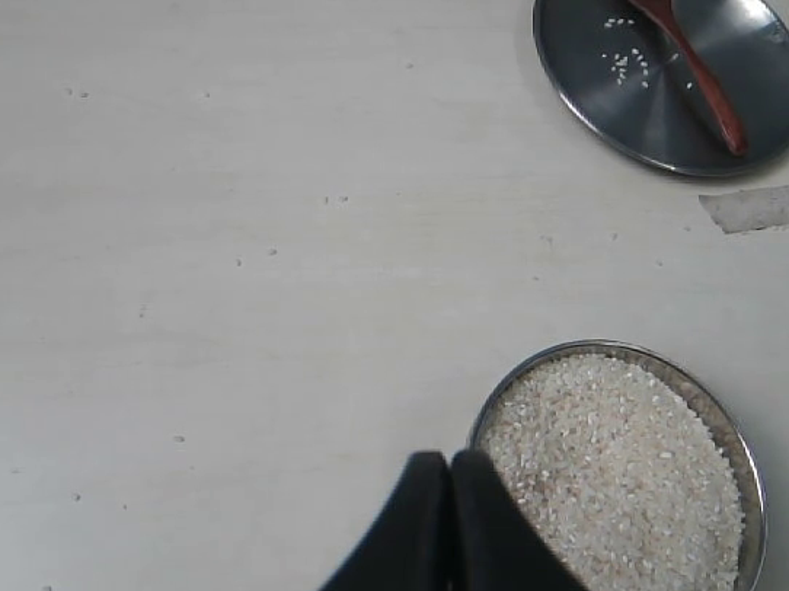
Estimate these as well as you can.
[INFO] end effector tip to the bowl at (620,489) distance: 23.7 centimeters
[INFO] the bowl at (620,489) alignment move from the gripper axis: 8.3 centimeters to the right and 12.2 centimeters down
